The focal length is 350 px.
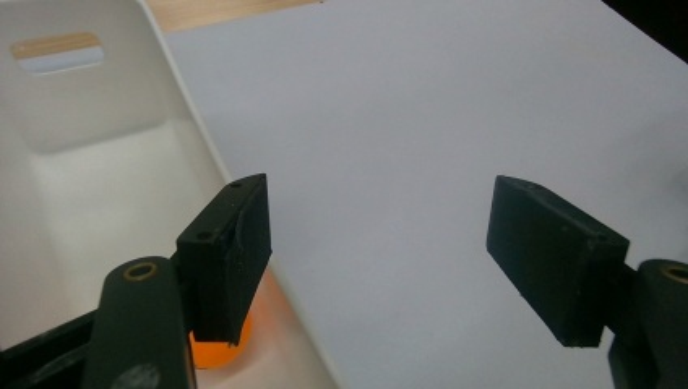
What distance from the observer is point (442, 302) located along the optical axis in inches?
9.21

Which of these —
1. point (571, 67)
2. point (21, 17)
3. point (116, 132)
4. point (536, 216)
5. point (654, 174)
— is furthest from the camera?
point (571, 67)

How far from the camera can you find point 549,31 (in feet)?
1.403

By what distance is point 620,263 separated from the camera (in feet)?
0.227

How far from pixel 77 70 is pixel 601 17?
1.924ft

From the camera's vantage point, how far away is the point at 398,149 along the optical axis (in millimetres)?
294

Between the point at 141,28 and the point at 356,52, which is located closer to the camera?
the point at 141,28

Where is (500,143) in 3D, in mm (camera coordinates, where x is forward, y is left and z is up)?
(319, -142, 47)

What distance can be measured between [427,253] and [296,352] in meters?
0.110

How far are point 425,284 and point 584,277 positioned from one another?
173mm

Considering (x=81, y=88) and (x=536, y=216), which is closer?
(x=536, y=216)

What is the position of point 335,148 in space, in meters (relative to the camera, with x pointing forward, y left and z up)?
(0.284, 0.007, 0.037)

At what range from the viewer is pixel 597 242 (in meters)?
0.068

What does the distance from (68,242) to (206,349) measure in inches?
4.19

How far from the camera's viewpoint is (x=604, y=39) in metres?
0.439

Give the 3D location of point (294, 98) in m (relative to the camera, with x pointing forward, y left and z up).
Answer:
(0.304, 0.043, 0.084)

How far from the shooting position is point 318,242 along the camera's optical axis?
24.0 centimetres

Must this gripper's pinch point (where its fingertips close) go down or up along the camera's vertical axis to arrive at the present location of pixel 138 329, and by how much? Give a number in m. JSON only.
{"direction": "down", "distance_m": 0.019}

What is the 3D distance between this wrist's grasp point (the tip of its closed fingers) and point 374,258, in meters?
0.137

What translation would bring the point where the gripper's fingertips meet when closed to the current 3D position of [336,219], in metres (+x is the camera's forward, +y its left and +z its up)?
(0.139, 0.015, -0.016)

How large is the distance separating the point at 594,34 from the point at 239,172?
471 millimetres

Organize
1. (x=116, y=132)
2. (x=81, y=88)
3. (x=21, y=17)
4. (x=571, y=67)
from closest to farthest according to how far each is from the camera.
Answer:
(x=21, y=17) < (x=81, y=88) < (x=116, y=132) < (x=571, y=67)

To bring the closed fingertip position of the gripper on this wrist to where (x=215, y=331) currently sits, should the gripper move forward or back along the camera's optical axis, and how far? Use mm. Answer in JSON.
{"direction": "back", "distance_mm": 38}

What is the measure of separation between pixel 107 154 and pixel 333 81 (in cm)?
18.9

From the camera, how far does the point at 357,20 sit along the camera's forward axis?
1.229 ft

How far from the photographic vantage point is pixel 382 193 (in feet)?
0.882

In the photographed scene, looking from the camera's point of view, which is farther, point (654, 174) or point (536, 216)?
point (654, 174)
